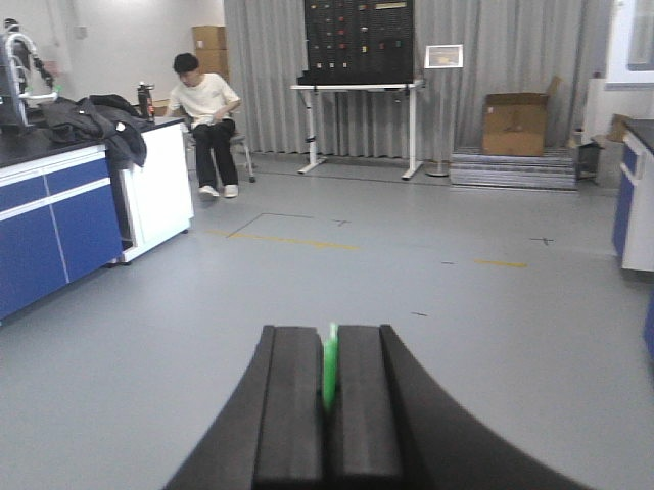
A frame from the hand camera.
### Find the distance between the spot at pixel column 61, row 314 and the camera. I need it in metres. Answer in a sentence.
The estimated depth of the spot at pixel column 61, row 314 from the camera is 2.38 metres.

### Find the distance between the spot at pixel column 9, row 186 and the camera. I need it in metres. Answer in a sentence.
The estimated depth of the spot at pixel column 9, row 186 from the camera is 2.17 metres.

### Find the distance between the spot at pixel column 532, row 137 and the camera. I need it in metres. Answer in a sentence.
The estimated depth of the spot at pixel column 532, row 137 from the camera is 4.11 metres.

### Find the distance between the spot at pixel column 59, row 313 and the camera. I need it in metres. Answer in a sentence.
The estimated depth of the spot at pixel column 59, row 313 from the camera is 2.39 metres.

### Find the distance between the spot at pixel column 21, row 117 and the camera. I need it in metres. Answer in a sentence.
The estimated depth of the spot at pixel column 21, row 117 from the camera is 2.73 metres.

### Find the distance between the spot at pixel column 130, row 198 and the camera. I need it in metres. Answer in a sentence.
The estimated depth of the spot at pixel column 130, row 198 from the camera is 2.83 metres.

### Camera distance of the spot at pixel column 624, row 354, in metres? Answer in a sentence.
The spot at pixel column 624, row 354 sits 1.92 metres from the camera.

